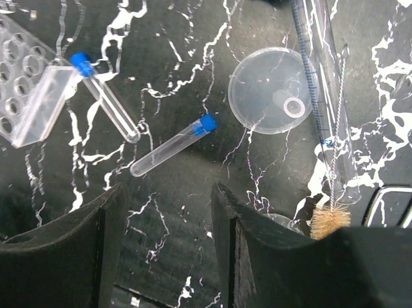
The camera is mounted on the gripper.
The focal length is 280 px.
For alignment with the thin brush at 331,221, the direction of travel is right.
